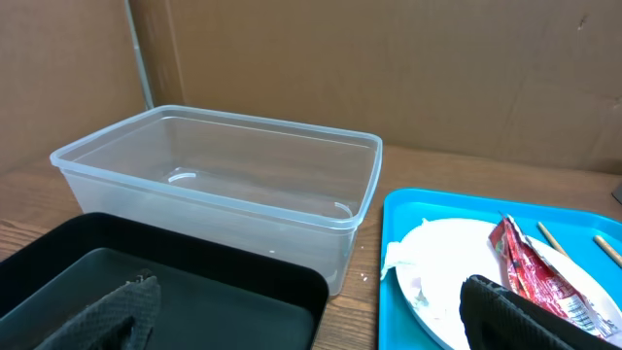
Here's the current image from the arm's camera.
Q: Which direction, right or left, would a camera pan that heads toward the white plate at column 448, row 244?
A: right
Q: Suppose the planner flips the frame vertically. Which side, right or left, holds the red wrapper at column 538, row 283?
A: right
